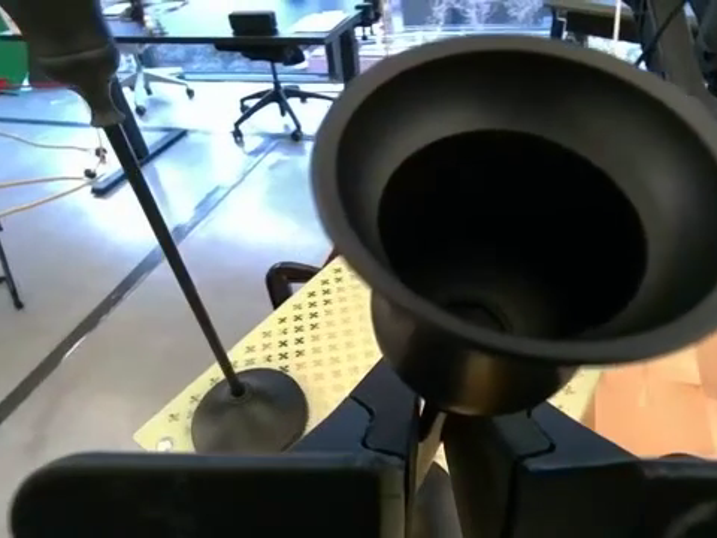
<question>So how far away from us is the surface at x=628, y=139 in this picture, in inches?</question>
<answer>2.5</answer>
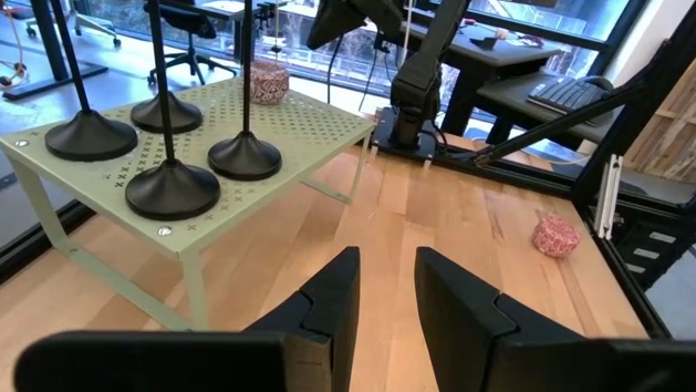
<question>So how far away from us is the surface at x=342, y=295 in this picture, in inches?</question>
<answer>2.9</answer>
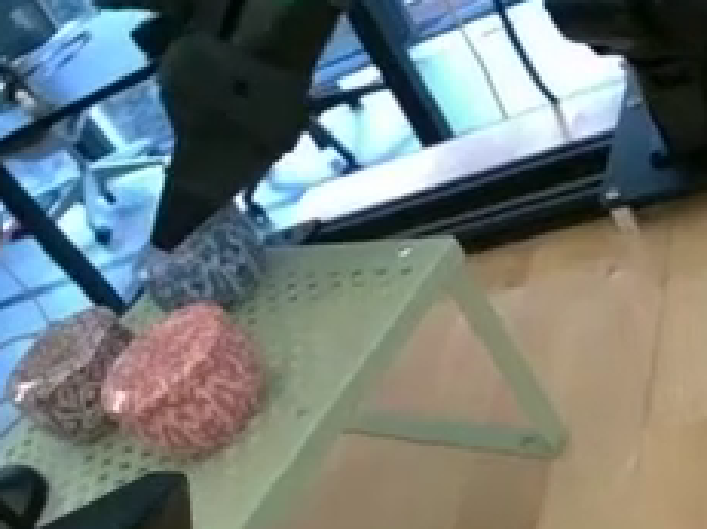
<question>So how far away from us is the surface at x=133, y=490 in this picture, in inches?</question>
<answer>3.9</answer>
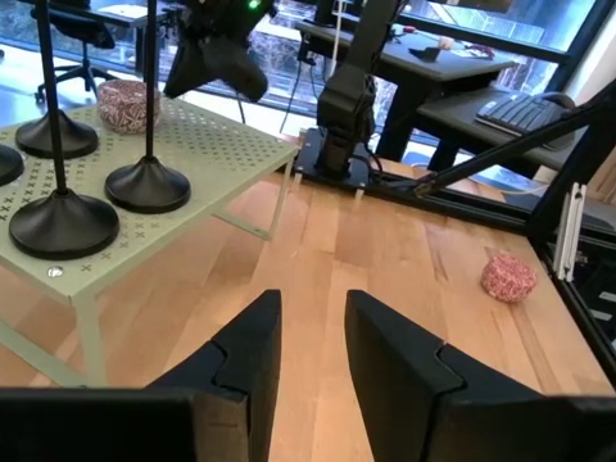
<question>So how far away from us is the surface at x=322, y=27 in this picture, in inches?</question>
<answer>45.8</answer>
